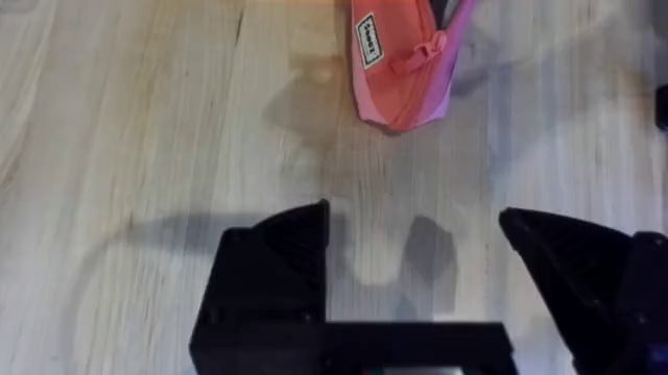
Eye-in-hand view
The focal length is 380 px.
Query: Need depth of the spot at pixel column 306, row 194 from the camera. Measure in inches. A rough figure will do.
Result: 12
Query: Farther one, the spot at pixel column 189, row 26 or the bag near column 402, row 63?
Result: spot at pixel column 189, row 26
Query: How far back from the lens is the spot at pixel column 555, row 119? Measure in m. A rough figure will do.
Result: 0.36
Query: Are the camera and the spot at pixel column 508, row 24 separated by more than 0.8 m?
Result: no
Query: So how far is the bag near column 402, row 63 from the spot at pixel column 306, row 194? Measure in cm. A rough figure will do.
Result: 12
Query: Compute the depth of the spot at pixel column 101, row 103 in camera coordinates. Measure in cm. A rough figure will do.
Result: 29
